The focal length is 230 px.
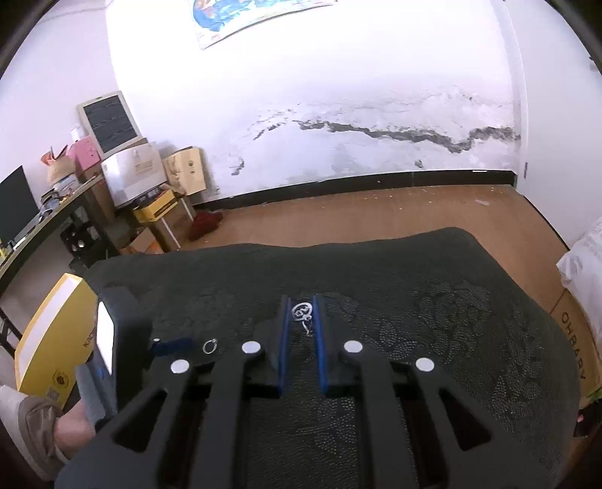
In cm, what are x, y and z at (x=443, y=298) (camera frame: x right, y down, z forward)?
(15.8, 5.8, 22.1)

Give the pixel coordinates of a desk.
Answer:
(45,226)

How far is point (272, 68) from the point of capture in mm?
1061

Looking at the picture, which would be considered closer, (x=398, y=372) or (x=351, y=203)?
(x=398, y=372)

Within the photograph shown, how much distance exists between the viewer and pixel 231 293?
12.61 inches

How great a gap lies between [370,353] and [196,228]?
1644 millimetres

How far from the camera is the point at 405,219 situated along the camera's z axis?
1.102 metres

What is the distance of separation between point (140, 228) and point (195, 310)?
1416 mm

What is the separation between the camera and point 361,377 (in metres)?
0.061

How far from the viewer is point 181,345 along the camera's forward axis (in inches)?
9.50

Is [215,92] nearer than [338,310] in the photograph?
No

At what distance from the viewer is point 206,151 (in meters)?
1.495

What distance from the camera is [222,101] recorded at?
4.069 feet

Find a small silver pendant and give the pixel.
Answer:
[303, 312]

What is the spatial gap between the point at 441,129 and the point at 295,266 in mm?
1332

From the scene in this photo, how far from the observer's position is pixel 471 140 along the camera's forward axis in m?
1.035

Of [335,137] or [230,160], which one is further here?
[230,160]

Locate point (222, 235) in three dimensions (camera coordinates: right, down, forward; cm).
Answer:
(-52.2, -7.3, 145.3)

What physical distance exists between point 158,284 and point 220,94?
1.378 metres

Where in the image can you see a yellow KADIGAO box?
(53,331)
